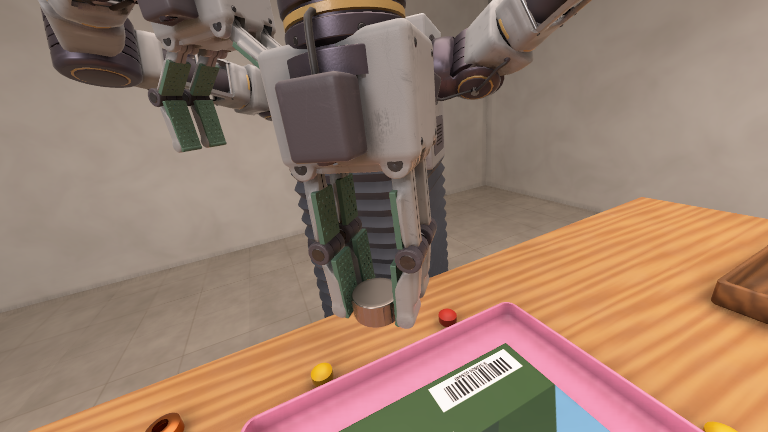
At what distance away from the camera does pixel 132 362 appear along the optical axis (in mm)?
1444

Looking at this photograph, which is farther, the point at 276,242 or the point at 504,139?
the point at 504,139

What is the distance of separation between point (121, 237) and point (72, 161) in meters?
0.622

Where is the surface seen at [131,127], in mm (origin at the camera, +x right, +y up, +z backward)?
(-1876, 658, -2077)

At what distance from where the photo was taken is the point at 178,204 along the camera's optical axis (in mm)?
2332

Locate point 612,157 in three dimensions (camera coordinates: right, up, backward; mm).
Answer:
(1888, 483, -2310)

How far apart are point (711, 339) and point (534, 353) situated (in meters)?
0.226

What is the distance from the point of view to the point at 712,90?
1735mm

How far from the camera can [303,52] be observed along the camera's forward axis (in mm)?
130

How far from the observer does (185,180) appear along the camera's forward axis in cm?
230.7

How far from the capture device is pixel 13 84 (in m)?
1.784

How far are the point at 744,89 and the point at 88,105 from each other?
416.9 centimetres

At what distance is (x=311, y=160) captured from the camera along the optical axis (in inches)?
4.99

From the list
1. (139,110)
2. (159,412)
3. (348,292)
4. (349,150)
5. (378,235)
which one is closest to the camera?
(349,150)

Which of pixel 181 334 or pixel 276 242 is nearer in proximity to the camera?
pixel 181 334

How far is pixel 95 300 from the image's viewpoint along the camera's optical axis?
2.067 m

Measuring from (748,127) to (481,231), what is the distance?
1.648 metres

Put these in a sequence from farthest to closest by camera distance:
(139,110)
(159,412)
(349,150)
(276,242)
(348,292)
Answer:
(276,242)
(139,110)
(159,412)
(348,292)
(349,150)

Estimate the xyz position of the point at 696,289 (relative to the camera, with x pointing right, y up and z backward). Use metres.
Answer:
(0.498, -0.117, -0.445)

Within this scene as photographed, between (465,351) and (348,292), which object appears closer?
(348,292)

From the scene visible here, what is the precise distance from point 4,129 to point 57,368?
1600 mm

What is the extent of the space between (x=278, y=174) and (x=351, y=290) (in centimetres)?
262.2

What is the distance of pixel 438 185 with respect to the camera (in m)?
0.783
